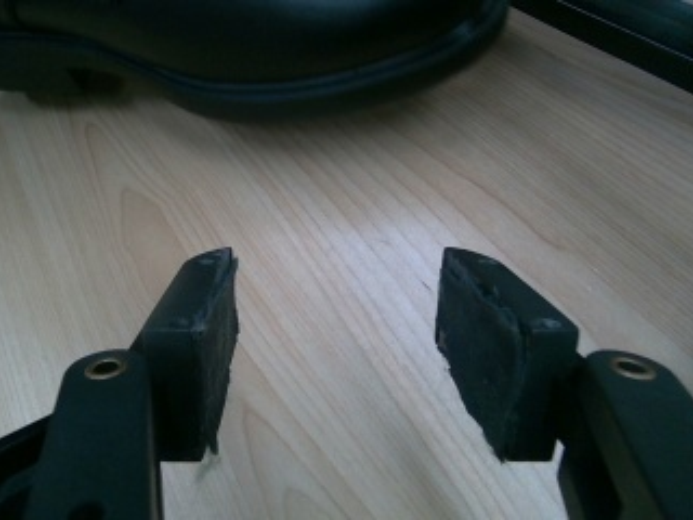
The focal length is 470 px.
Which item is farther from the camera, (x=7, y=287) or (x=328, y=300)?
(x=7, y=287)

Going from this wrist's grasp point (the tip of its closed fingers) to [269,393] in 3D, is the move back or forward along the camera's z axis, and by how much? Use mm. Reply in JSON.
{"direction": "forward", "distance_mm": 57}

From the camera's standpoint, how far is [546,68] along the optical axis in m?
0.22

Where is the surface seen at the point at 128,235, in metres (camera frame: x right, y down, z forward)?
(-0.101, -0.012, 0.210)

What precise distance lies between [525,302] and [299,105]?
5.21 inches

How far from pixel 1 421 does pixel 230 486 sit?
0.338 feet

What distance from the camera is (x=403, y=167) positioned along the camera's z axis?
207 millimetres

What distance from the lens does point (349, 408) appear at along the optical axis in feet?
0.54

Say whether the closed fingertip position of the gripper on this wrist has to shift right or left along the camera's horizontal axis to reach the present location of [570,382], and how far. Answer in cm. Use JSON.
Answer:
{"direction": "right", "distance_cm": 3.6}

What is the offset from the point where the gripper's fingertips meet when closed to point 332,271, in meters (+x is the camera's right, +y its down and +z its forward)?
(-0.004, -0.002, 0.076)

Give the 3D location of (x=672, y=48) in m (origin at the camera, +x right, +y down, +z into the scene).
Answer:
(0.131, -0.085, 0.203)

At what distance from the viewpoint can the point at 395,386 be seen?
0.544 feet

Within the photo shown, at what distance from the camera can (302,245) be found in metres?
0.20

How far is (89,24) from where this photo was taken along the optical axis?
7.52 inches

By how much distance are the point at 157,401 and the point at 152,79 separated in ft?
0.57

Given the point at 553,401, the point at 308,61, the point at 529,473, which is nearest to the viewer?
the point at 553,401

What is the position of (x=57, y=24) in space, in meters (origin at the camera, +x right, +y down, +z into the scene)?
(-0.131, -0.107, 0.199)

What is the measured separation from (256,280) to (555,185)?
0.410 ft

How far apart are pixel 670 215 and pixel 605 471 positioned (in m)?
0.15

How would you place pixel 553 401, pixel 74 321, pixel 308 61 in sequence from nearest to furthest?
pixel 553 401
pixel 308 61
pixel 74 321

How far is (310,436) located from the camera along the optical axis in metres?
0.16

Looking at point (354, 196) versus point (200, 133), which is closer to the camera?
point (354, 196)

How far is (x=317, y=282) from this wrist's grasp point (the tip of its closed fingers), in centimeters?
7.5

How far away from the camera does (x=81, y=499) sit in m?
0.05

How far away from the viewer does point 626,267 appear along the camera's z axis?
0.17 metres

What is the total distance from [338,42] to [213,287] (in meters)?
0.12

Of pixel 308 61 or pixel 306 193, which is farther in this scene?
pixel 306 193
